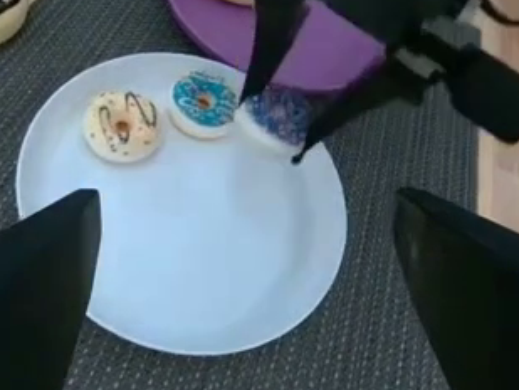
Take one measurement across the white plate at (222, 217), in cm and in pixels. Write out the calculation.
Physical size: about 19.2 cm
Opposite edges: (54, 95), (303, 319)
Size in pixels = sqrt((303 - 54)^2 + (319 - 95)^2) = 335 px
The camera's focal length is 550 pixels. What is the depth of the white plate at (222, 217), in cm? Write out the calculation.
Distance = focal length * physical size / size in pixels = 550 * 19.2 / 335 = 31.5 cm
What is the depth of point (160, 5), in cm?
43.7
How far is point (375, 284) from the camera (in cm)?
33.8
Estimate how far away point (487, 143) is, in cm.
44.3
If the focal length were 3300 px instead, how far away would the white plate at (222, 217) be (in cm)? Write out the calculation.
Distance = focal length * physical size / size in pixels = 3300 * 19.2 / 335 = 189.1 cm
